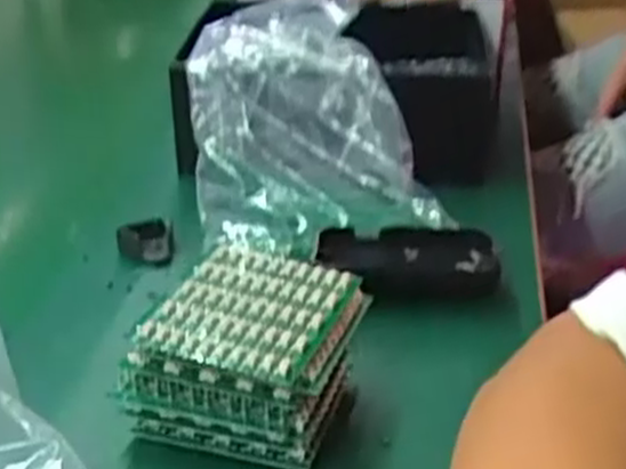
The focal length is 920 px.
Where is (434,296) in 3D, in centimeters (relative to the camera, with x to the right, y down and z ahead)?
(7.3, 3.7, 54.8)

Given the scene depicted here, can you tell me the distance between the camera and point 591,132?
1.201 m

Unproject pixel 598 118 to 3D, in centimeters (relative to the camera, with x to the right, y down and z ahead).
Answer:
(39.2, -16.0, 126.8)

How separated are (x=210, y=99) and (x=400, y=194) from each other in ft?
0.517

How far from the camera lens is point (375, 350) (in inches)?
19.66

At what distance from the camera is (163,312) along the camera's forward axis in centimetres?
42.9

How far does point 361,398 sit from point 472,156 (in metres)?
0.486

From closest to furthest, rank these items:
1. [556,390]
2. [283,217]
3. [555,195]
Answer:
1. [556,390]
2. [283,217]
3. [555,195]

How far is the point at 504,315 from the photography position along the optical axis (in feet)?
1.732

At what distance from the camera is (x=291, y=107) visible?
65.8 centimetres

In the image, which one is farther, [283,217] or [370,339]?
[283,217]

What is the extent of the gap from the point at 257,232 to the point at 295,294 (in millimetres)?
167

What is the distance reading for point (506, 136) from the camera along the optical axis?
92.5cm

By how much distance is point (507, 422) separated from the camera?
339mm

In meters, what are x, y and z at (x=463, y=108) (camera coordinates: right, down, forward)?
(0.131, -0.110, 0.809)

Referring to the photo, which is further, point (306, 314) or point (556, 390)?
point (306, 314)

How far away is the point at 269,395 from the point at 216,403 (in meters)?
0.026

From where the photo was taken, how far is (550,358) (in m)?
0.348

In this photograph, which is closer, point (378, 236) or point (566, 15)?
point (378, 236)

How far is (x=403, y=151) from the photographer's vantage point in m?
0.634

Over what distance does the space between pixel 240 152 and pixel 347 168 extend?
0.076m

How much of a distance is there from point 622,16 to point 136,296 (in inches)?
73.41

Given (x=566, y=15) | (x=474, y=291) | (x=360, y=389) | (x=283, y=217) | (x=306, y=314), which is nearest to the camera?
(x=306, y=314)
